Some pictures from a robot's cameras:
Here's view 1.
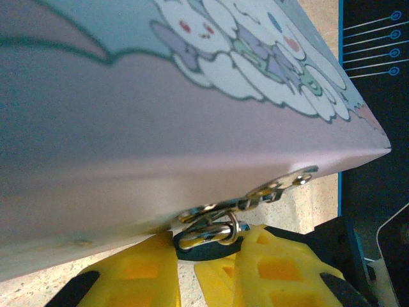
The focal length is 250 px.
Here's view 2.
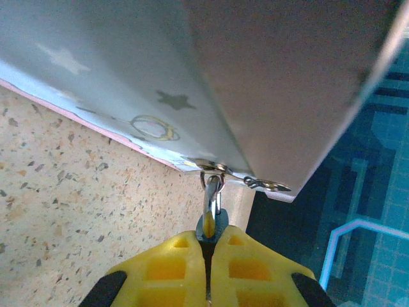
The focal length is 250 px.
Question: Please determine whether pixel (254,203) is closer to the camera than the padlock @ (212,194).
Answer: no

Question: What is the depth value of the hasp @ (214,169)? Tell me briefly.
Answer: I'd estimate 9.8 cm.

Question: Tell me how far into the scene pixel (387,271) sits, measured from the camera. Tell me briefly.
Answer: Roughly 57.0 cm from the viewpoint.

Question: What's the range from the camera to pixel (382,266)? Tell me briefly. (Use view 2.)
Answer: That's 57.5 cm.

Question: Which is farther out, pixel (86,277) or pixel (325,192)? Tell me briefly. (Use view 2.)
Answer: The farther one is pixel (325,192).

